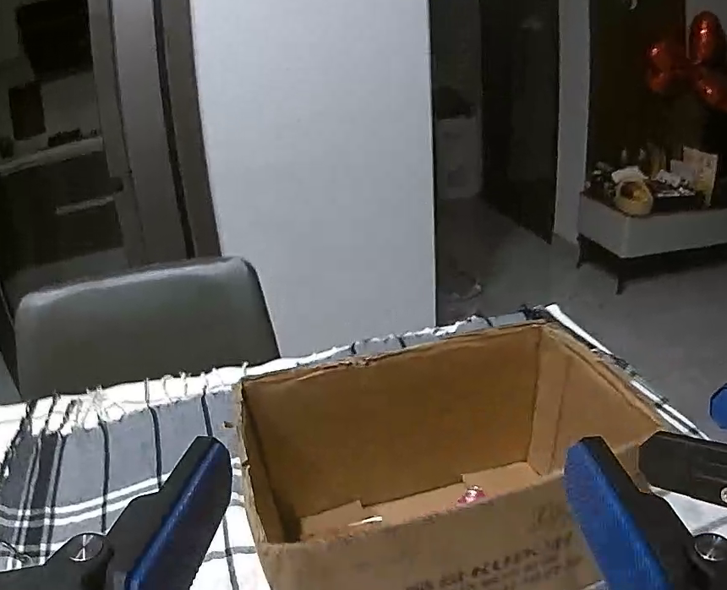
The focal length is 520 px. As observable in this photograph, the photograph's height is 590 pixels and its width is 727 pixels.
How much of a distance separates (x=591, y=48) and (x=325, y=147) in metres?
1.62

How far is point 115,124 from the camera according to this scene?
4.487ft

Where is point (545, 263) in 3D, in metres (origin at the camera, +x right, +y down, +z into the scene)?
(0.951, -0.169, 2.604)

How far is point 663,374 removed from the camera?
165.4cm

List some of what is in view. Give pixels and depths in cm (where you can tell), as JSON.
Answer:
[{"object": "red snack packet", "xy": [472, 497]}, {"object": "open cardboard box", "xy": [447, 569], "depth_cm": 24.4}]

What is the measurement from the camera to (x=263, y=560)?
8.46 inches

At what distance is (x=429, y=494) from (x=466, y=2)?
3.53 m

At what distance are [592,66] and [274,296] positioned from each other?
1.85 meters

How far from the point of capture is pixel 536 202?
9.699 feet

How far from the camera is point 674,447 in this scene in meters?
0.14

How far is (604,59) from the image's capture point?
2118 mm

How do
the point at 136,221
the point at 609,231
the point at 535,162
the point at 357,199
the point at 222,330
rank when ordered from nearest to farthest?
the point at 222,330 < the point at 357,199 < the point at 136,221 < the point at 609,231 < the point at 535,162

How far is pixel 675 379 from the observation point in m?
1.62

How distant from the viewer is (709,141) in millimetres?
2285

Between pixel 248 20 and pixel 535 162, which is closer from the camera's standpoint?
pixel 248 20

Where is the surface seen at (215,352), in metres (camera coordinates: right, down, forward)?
(-0.192, 0.073, 0.653)

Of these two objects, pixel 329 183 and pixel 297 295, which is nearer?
pixel 329 183

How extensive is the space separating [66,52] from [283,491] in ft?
11.54
